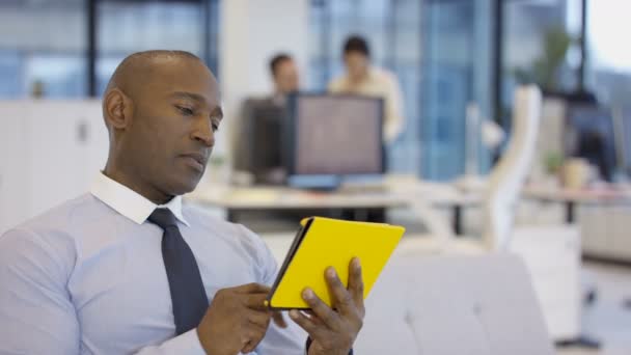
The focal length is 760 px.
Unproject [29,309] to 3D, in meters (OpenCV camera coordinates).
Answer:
(-0.41, 0.19, 1.10)

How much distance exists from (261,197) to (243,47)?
7.41 ft

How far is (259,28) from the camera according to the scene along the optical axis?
6270 mm

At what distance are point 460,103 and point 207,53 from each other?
11.1 ft

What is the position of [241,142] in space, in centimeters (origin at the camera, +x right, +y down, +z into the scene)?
(-42, -20, 433)

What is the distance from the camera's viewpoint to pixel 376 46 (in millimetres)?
9625

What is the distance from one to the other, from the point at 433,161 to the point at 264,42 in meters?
3.52

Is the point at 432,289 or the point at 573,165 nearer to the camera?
the point at 432,289

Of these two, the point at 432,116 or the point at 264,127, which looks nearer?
the point at 264,127

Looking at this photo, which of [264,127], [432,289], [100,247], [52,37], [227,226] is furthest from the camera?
[52,37]

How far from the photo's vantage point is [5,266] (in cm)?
112

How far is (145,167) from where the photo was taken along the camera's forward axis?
1252 mm

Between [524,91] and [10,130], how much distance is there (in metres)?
2.98

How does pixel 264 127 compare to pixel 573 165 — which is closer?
pixel 264 127

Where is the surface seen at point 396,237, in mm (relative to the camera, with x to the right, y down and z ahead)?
(124, 91, 1166)

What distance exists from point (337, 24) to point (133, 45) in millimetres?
2679

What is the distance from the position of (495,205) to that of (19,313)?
2.66 m

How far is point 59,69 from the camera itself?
9.64 metres

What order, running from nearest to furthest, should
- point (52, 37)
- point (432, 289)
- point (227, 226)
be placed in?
point (227, 226) < point (432, 289) < point (52, 37)

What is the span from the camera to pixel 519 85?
8367 mm

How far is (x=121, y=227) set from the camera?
125cm

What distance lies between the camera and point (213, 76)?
1.32m

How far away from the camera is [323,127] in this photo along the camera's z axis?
372cm
